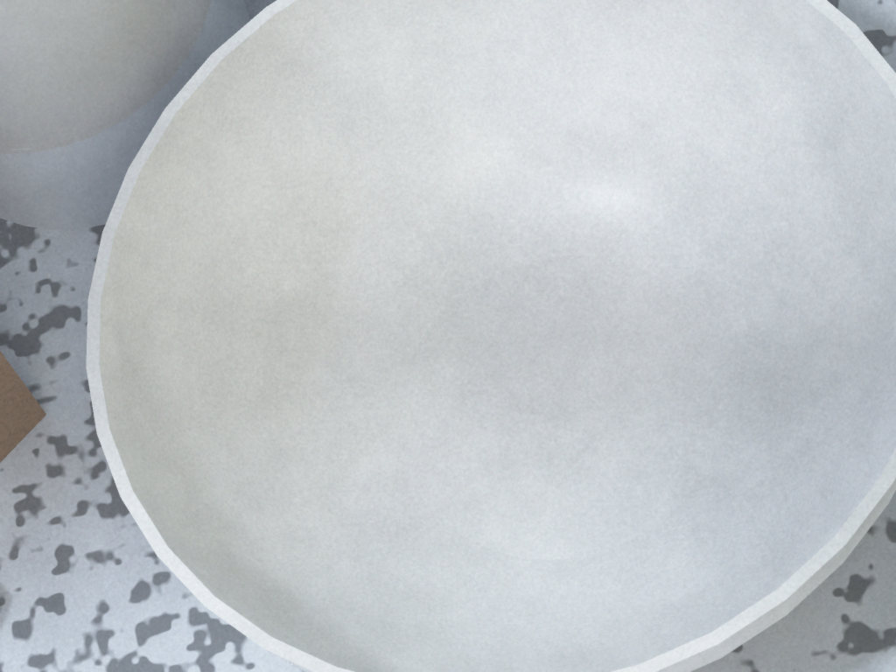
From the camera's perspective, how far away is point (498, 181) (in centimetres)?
85.9

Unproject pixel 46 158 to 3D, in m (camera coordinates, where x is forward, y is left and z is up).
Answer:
(0.858, 0.096, 0.042)

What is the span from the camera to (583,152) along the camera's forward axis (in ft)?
2.804

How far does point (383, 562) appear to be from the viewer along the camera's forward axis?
82.3 centimetres

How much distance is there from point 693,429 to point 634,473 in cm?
1.7

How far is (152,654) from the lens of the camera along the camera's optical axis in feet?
2.740

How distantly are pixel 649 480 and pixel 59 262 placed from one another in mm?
164

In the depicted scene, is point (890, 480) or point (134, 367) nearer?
point (890, 480)

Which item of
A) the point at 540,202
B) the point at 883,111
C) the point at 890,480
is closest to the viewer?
the point at 890,480

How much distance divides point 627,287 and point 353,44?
86 mm

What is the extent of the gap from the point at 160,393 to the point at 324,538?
50 mm

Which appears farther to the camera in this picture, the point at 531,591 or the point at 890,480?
the point at 531,591

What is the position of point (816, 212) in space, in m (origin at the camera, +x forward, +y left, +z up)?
(0.825, -0.085, 0.029)

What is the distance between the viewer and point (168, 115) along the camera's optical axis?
2.689 feet

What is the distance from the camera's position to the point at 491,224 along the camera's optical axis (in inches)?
33.81

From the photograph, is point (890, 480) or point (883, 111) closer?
point (890, 480)

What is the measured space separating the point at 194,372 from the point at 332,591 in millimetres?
62

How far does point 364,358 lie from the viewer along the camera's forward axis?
85.0cm

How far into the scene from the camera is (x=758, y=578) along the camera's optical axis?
78.9cm

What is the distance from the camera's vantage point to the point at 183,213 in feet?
2.723

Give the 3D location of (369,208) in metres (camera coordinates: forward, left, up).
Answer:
(0.856, 0.019, 0.030)

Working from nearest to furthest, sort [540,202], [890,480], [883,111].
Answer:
[890,480] < [883,111] < [540,202]

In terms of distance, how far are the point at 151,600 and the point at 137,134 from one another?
0.113 meters
